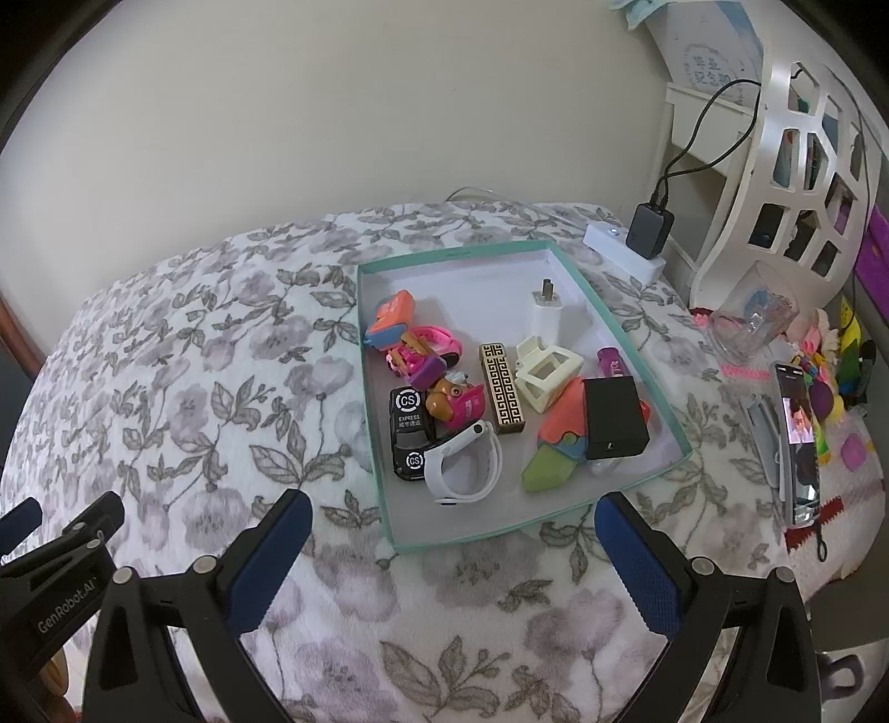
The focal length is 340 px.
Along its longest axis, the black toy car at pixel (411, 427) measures 68 millimetres.
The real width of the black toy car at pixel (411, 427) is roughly 32 millimetres.
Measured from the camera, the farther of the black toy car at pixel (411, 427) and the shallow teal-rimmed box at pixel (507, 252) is the shallow teal-rimmed box.
